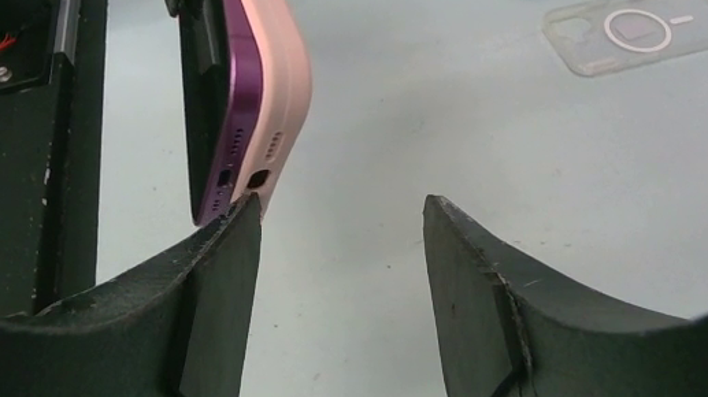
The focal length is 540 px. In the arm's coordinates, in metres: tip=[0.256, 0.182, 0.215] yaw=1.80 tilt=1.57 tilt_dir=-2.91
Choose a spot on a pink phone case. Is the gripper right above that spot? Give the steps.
Pink phone case: pixel (286, 99)
Where the gripper would land: (367, 393)
Gap right in the image: about -0.010 m
Gap up in the image: about 0.004 m
Image right, in the arm's axes = (cos(yaw), sin(yaw)) = (cos(1.80), sin(1.80)) = (-0.227, 0.974)
Image up, in the arm's axes = (-sin(yaw), cos(yaw)) = (-0.974, -0.227)
Move = gap right * image right + gap up * image up = -0.010 * (-0.227, 0.974) + 0.004 * (-0.974, -0.227) = (-0.002, -0.011) m
Target = tip + move = (0.256, 0.182) + (-0.002, -0.011) = (0.254, 0.171) m
Distance to move = sqrt((-0.002)^2 + (-0.011)^2) = 0.011 m
Lined up (within 0.02 m)? 0.011 < 0.02, so yes
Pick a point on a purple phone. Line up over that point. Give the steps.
Purple phone: pixel (244, 58)
Where the gripper would land: (367, 393)
Gap right in the image: about -0.019 m
Gap up in the image: about 0.011 m
Image right, in the arm's axes = (cos(yaw), sin(yaw)) = (cos(1.80), sin(1.80)) = (-0.227, 0.974)
Image up, in the arm's axes = (-sin(yaw), cos(yaw)) = (-0.974, -0.227)
Move = gap right * image right + gap up * image up = -0.019 * (-0.227, 0.974) + 0.011 * (-0.974, -0.227) = (-0.006, -0.021) m
Target = tip + move = (0.256, 0.182) + (-0.006, -0.021) = (0.250, 0.161) m
Distance to move = sqrt((-0.006)^2 + (-0.021)^2) = 0.022 m
Lined up already (within 0.02 m)? 0.022 >= 0.02, so no
